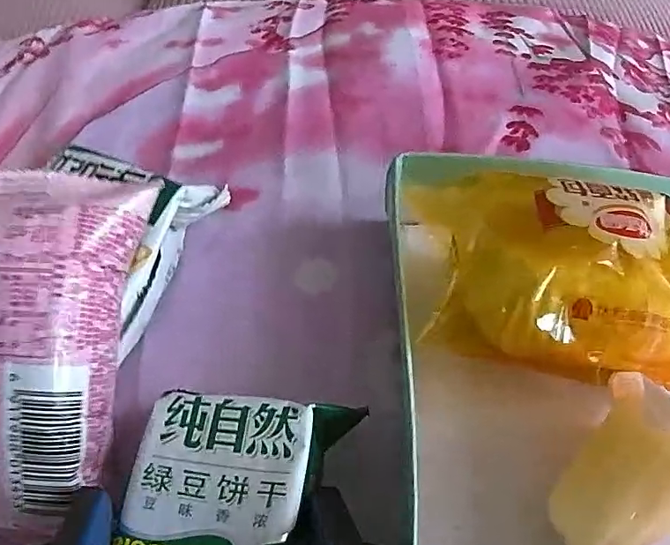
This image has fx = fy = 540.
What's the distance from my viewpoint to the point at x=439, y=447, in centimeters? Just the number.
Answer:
13.8
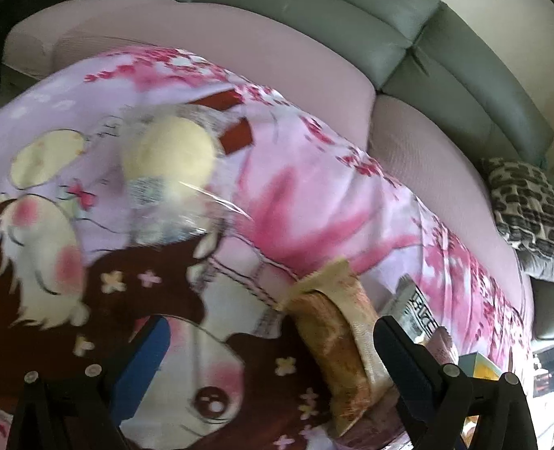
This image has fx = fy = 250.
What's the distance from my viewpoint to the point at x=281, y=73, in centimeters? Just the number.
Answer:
34.9
